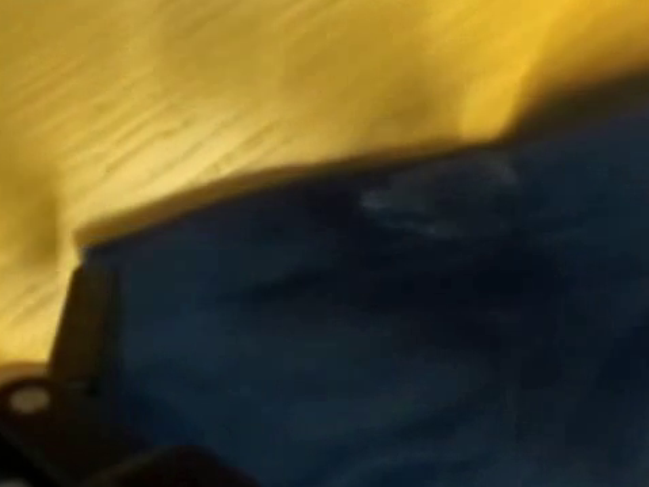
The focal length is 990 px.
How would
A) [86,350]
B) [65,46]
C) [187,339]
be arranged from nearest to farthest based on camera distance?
[86,350] < [65,46] < [187,339]

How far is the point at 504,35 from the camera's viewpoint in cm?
19.1

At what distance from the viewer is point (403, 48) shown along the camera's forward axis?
184 millimetres

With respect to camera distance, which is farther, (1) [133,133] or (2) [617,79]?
(2) [617,79]

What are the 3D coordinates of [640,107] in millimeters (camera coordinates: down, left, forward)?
(-26, -59, 195)

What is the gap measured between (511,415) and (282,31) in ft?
0.281

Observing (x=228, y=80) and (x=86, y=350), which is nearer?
(x=86, y=350)

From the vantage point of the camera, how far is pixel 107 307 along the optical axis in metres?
0.138

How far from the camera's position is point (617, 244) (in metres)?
0.198

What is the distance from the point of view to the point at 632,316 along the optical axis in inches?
7.91

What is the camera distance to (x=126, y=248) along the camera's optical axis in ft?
0.572

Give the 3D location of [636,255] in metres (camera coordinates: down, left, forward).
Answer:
(0.002, -0.059, 0.199)

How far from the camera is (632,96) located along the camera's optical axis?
210mm

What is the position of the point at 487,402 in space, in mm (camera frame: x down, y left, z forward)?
(30, -30, 196)

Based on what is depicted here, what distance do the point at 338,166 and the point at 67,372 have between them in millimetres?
81

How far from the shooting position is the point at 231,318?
0.181m

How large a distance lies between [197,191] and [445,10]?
0.185 ft

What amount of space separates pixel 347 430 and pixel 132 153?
6.5cm

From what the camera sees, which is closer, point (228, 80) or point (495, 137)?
point (228, 80)

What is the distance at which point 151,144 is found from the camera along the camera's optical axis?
171 millimetres

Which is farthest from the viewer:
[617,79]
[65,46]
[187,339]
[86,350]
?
[617,79]

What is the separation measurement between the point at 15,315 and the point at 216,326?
3.6 centimetres

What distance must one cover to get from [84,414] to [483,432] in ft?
0.339
